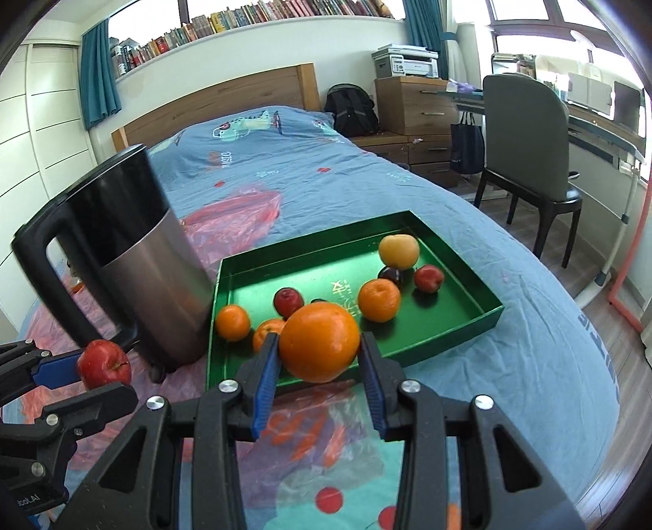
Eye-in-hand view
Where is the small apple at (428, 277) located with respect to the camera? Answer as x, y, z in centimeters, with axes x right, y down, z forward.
12.3, 0.4, 26.1

